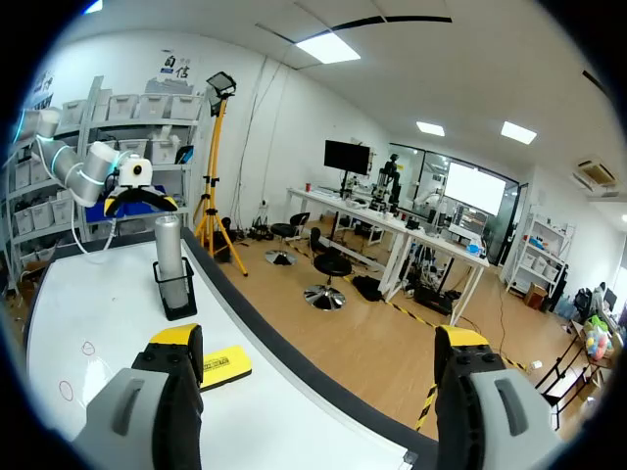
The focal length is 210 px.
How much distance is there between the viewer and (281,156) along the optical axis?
294.6cm

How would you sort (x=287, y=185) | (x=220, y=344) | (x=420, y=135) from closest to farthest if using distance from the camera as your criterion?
(x=220, y=344)
(x=287, y=185)
(x=420, y=135)

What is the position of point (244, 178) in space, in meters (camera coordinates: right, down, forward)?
(-1.018, -0.838, 2.623)

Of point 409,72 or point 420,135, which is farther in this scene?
point 420,135

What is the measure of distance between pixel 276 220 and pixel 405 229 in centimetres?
220.3

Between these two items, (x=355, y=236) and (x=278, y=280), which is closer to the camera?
(x=278, y=280)

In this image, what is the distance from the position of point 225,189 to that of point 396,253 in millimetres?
2191

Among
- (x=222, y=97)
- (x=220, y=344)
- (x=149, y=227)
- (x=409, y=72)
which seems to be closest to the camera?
(x=220, y=344)

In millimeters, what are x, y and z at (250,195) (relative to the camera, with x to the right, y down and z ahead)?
(-976, -634, 2793)

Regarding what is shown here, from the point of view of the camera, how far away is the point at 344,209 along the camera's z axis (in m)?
2.044

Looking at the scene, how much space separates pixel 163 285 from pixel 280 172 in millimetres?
3011

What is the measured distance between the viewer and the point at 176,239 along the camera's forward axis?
11.60 inches

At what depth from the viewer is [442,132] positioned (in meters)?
3.610

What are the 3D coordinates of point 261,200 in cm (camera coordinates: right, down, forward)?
(-86.0, -59.0, 296.7)

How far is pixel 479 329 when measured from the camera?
154.5cm

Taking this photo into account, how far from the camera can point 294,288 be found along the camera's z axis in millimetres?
1874

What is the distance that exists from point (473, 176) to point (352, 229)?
2780 mm

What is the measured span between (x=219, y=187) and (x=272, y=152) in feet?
3.119

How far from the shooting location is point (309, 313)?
1.575 meters

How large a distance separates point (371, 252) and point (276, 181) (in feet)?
6.051

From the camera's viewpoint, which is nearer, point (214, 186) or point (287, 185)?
point (214, 186)

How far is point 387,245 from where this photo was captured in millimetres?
3644

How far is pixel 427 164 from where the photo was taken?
4.896 m
